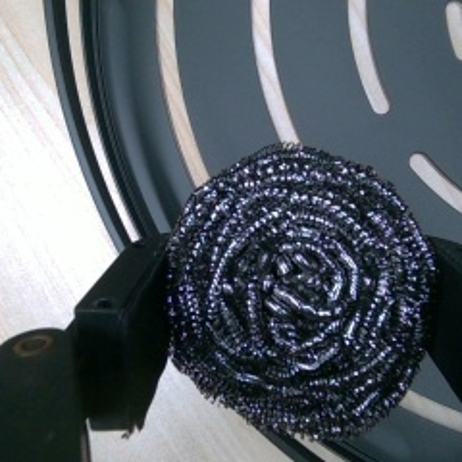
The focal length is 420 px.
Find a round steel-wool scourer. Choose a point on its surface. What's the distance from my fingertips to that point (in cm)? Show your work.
Where the fingertips would meet: pixel (286, 255), depth ≈ 11.2 cm
Round steel-wool scourer: pixel (303, 258), depth ≈ 7.8 cm
Ahead = object depth − fingertip depth = 7.8 − 11.2 = -3.4 cm
Right of the fingertips ≈ 0.0 cm
Down from the fingertips ≈ -0.1 cm
Distance = √(ahead² + right² + down²) = √((-3.4)² + 0.0² + (-0.1)²) = 3.4 cm
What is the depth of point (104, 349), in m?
0.066
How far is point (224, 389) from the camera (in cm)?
8.2
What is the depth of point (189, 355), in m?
0.084
